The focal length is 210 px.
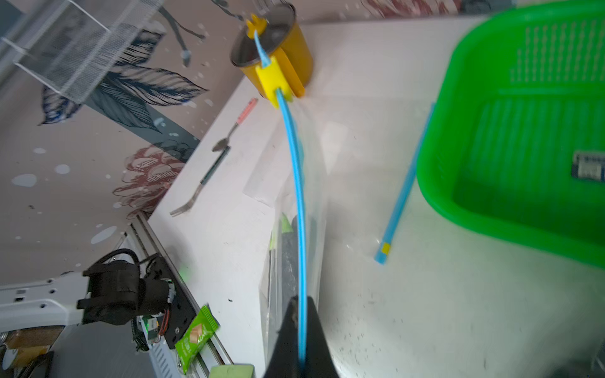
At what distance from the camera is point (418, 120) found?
0.360m

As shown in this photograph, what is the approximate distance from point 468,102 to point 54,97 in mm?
784

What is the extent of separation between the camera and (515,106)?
29.8cm

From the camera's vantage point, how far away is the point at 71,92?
0.411 meters

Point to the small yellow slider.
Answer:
(273, 82)

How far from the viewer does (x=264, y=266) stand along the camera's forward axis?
1.267 feet

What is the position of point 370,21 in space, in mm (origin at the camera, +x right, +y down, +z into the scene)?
(169, -376, 518)

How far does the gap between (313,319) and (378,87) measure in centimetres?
44.1

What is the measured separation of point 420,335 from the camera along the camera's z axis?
0.256m

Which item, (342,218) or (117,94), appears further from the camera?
(117,94)

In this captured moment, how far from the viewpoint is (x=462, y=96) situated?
0.896ft

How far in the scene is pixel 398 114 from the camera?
0.381 meters

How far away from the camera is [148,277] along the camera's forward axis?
0.503 m

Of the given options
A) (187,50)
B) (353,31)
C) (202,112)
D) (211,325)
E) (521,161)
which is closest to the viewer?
(521,161)

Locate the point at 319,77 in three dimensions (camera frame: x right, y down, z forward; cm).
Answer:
(4.4, -24.6, 51.4)

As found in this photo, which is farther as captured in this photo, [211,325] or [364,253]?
[211,325]

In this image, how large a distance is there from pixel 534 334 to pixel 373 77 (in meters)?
0.426

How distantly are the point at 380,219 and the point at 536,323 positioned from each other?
0.184 metres
